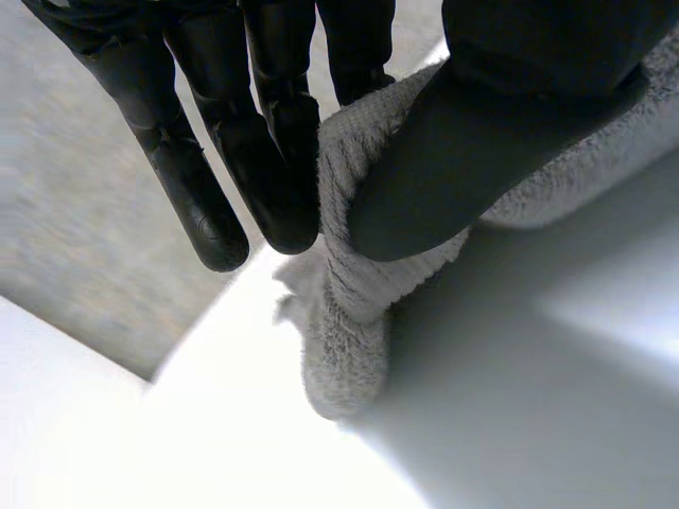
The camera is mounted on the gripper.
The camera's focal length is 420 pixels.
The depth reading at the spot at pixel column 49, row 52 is 20.5 inches.
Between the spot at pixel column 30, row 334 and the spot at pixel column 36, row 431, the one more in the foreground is the spot at pixel column 36, row 431.
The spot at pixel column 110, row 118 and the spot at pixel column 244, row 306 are 12.3 inches apart.
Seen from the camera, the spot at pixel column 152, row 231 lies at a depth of 23.7 inches.
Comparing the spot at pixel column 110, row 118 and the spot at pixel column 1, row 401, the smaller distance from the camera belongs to the spot at pixel column 1, row 401.
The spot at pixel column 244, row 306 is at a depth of 20.9 inches.
